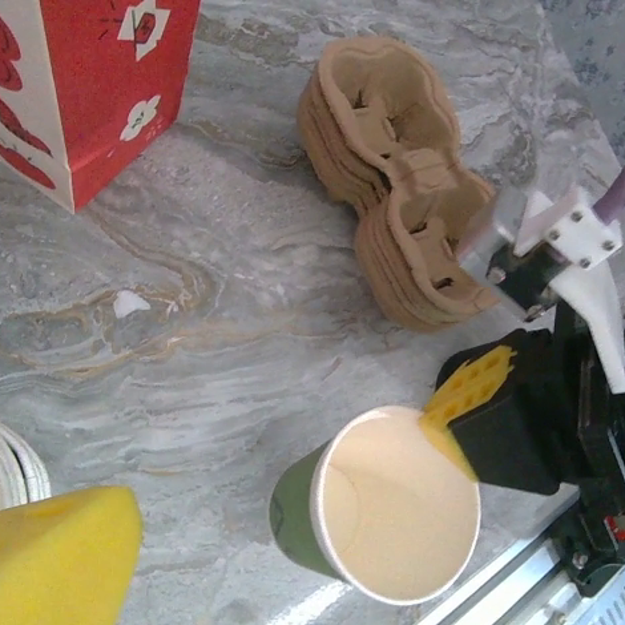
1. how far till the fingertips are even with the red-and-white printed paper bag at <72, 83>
Approximately 7.7 in
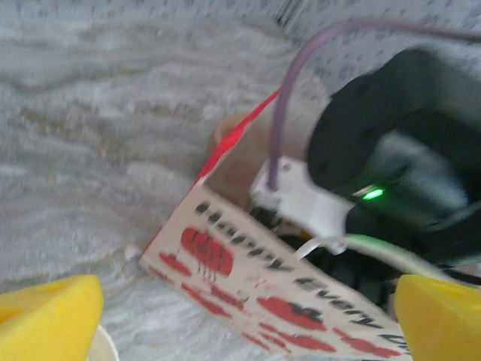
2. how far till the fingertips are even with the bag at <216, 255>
Approximately 4.2 in
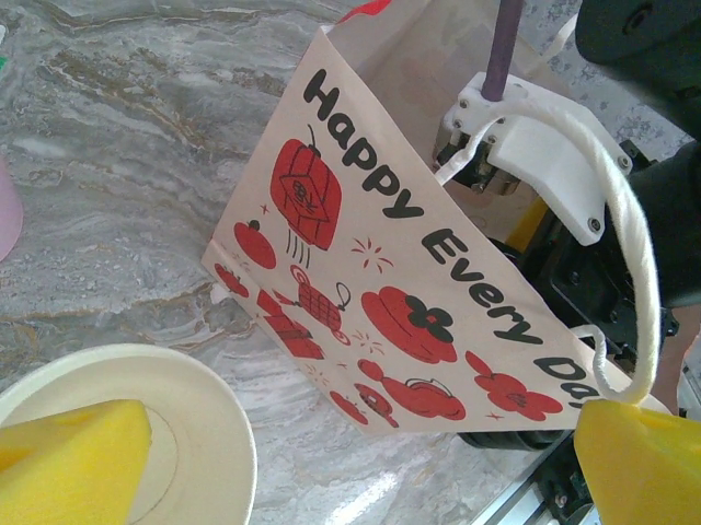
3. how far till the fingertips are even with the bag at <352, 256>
Approximately 4.7 in
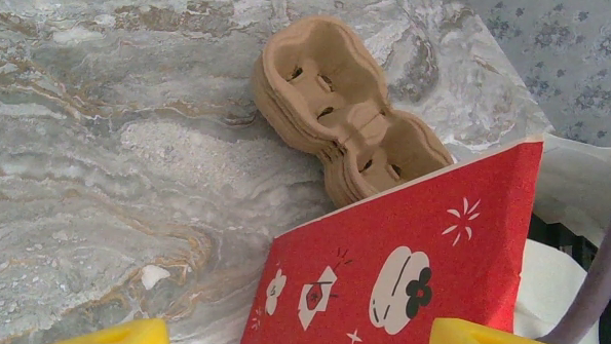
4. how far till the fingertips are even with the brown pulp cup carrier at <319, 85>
Approximately 12.9 in
